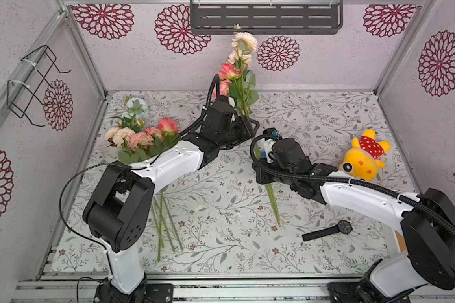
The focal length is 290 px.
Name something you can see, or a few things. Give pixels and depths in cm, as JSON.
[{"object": "black wristwatch", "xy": [344, 226], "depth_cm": 87.3}]
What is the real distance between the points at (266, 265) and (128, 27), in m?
0.899
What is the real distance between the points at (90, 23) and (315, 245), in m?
1.034
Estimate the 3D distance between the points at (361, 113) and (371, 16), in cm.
37.0
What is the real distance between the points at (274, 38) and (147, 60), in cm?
50.2
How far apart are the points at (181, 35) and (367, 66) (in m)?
0.749
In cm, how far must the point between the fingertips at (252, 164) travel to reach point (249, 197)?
12.5
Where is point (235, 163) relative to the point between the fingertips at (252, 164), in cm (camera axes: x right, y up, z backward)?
-4.9, -1.6, -13.9
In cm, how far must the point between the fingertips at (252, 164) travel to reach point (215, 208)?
18.6
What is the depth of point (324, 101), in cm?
120.9
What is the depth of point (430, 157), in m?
0.986
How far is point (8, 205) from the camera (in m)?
0.752
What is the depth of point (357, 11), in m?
1.004
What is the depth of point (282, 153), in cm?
68.4
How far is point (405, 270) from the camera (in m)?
0.542
